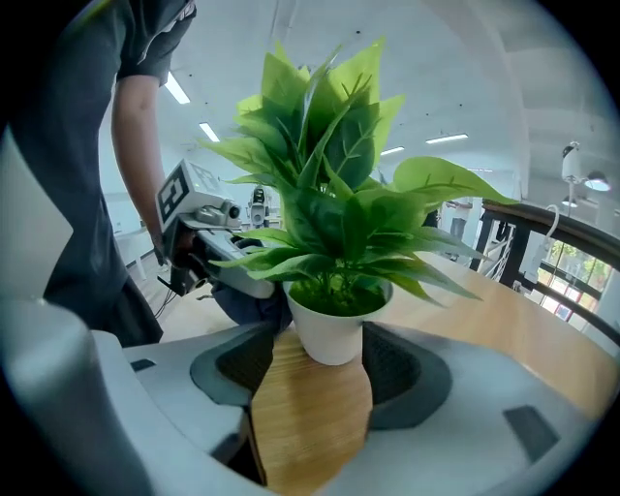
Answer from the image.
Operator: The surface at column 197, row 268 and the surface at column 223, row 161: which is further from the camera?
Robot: The surface at column 223, row 161
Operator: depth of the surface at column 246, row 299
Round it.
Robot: Approx. 14 centimeters
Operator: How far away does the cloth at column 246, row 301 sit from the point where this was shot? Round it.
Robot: Approx. 14 centimeters
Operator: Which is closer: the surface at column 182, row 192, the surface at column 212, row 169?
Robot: The surface at column 182, row 192
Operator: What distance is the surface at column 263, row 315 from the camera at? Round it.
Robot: Approx. 15 centimeters
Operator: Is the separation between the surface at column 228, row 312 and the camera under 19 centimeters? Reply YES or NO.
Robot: YES
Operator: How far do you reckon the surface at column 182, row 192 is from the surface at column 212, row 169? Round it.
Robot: Approx. 559 centimeters
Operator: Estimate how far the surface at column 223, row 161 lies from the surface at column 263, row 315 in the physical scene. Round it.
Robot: Approx. 562 centimeters
